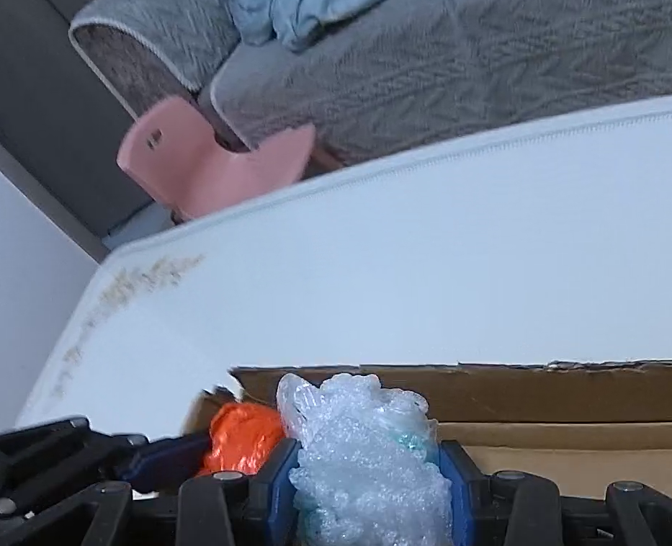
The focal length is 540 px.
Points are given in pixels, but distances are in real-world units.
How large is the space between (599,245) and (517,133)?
119mm

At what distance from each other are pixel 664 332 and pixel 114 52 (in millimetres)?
1264

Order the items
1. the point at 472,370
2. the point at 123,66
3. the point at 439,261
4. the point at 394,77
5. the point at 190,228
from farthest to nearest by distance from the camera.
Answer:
the point at 123,66
the point at 394,77
the point at 190,228
the point at 439,261
the point at 472,370

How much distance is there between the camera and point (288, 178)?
102.7cm

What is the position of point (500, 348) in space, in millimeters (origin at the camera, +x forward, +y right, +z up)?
(231, 74, -33)

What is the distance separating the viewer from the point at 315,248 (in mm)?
363

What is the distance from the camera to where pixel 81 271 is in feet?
4.63

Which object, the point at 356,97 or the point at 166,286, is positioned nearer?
the point at 166,286

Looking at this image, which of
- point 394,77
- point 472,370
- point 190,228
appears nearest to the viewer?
point 472,370

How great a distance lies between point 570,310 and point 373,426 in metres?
0.14

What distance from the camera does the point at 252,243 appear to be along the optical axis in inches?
16.41

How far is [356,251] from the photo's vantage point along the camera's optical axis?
0.34m

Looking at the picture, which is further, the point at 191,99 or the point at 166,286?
the point at 191,99

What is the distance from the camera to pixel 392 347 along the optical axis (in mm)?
268

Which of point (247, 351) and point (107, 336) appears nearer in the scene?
point (247, 351)

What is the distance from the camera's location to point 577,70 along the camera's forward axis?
0.87 m

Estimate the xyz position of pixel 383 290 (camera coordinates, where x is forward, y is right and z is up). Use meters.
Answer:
(0.299, 0.027, -0.010)

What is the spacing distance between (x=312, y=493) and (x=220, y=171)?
43.12 inches

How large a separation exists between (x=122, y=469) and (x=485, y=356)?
162 mm

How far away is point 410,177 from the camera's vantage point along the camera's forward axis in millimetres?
355

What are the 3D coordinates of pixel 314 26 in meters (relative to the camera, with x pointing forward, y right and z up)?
(0.977, -0.048, 0.489)

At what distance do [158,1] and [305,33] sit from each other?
0.43 metres

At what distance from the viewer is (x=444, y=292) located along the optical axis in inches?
10.76
